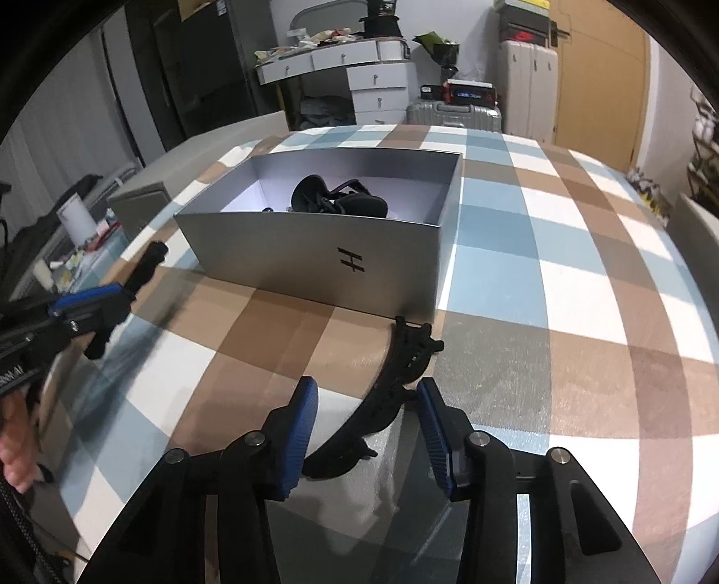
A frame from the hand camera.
Question: Let me know whether the point at (331, 445) is farther from the camera than 8 inches. Reply YES or NO.
Answer: NO.

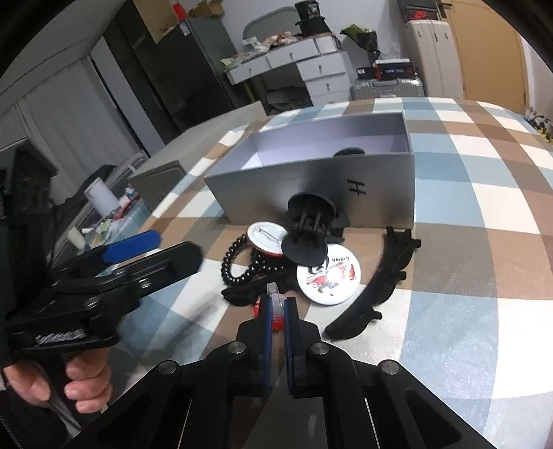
Question: Let me know whether the point at (454, 328) is farther from the camera than 7 inches. Reply YES or NO.
Answer: NO.

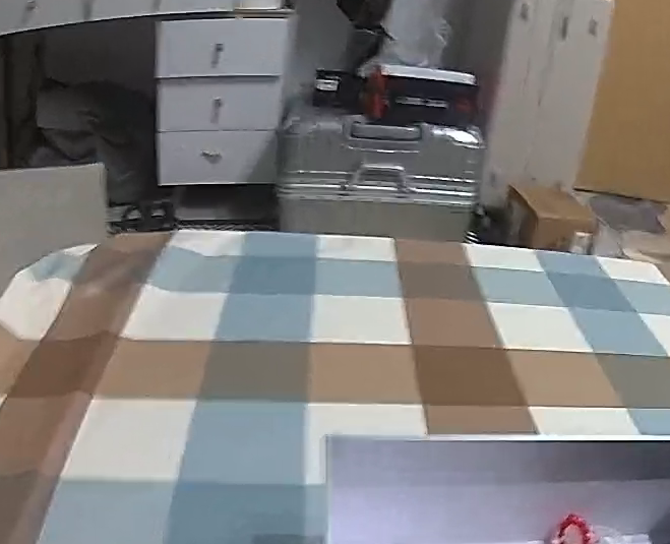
Question: Let me know whether the point at (41, 81) is farther from the camera than 100 inches. Reply YES or NO.
Answer: NO.

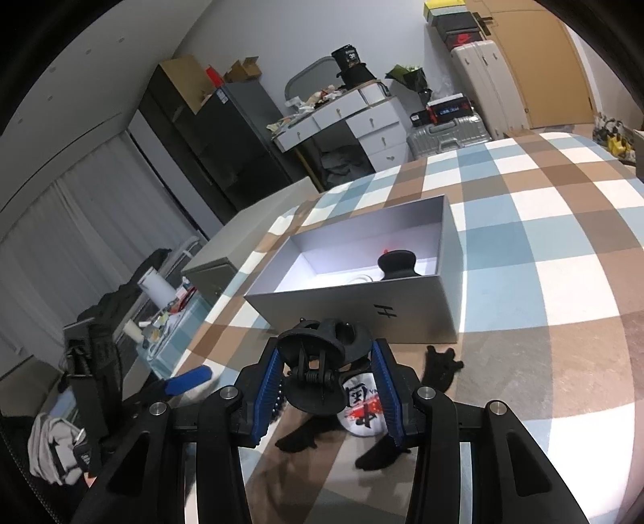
Question: Let me know whether the point at (140, 251) is farther from the camera than 48 inches. Reply YES or NO.
Answer: YES.

